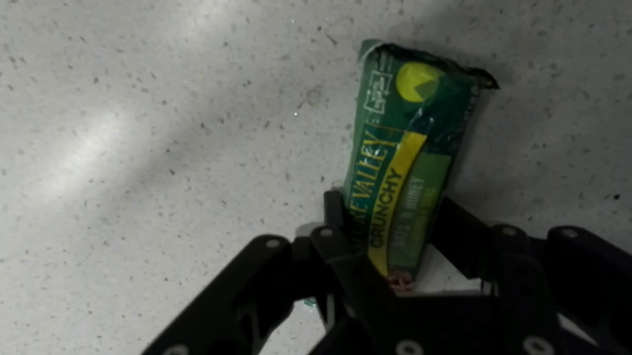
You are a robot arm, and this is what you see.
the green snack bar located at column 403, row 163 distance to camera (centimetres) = 13.2
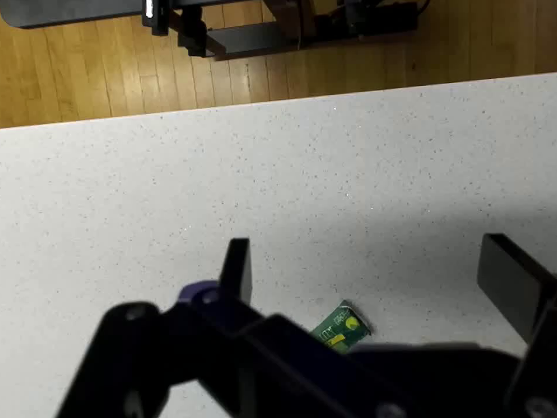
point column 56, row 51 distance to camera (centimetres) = 138.4
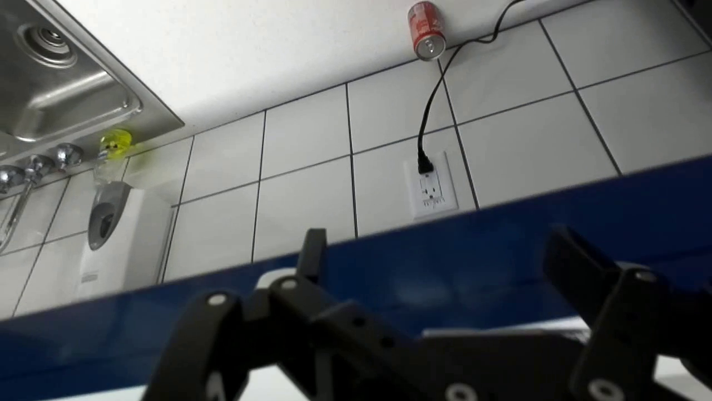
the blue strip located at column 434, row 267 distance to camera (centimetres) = 24.8
